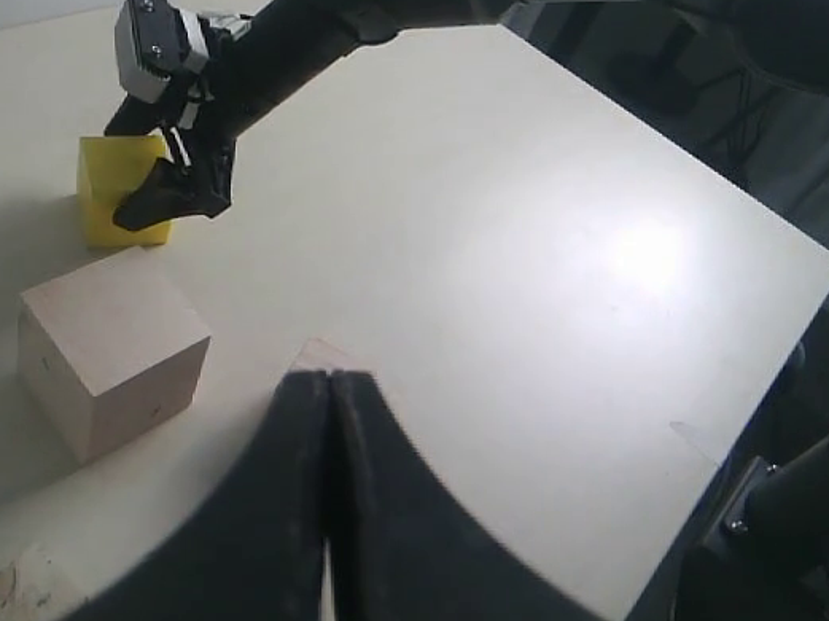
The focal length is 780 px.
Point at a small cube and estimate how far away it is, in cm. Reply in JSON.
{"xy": [113, 339], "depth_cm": 43.2}
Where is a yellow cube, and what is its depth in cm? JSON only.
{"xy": [116, 164], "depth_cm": 55.7}
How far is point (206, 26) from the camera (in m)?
0.521
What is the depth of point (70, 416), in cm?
44.4
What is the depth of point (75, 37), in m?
0.756
